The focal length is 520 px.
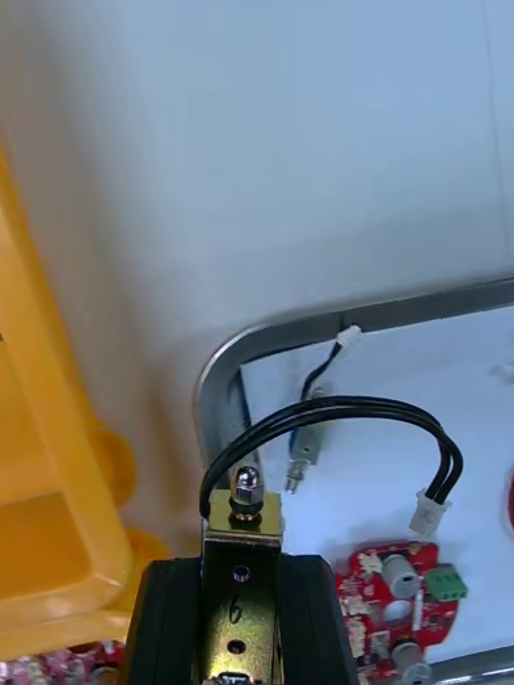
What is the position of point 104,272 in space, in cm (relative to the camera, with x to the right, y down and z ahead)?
(-6.9, -3.2, 23.1)

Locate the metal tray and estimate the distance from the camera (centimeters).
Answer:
(215, 382), 22.0 centimeters

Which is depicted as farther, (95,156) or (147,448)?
(147,448)

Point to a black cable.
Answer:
(331, 411)

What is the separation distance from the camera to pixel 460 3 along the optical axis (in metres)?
0.21

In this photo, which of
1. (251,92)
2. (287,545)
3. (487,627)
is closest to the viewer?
(251,92)

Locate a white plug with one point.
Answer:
(425, 513)

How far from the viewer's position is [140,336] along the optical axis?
241mm

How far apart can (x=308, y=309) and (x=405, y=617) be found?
0.613 ft

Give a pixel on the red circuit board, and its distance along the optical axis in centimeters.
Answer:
(396,592), 26.2 centimeters

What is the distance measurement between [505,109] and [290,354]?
0.14 metres

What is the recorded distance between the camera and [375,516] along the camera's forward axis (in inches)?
10.91

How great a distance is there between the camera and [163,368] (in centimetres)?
24.6

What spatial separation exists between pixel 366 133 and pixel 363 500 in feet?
0.59

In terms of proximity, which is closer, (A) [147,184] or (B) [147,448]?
(A) [147,184]

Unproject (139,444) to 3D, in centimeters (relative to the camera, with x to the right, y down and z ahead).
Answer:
(-5.9, 5.1, 25.6)

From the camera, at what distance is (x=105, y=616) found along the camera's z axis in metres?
0.20

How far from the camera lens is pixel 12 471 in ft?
0.84

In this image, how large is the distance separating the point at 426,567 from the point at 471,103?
9.22 inches

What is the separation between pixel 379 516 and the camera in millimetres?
277

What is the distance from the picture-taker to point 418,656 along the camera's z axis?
0.949 ft
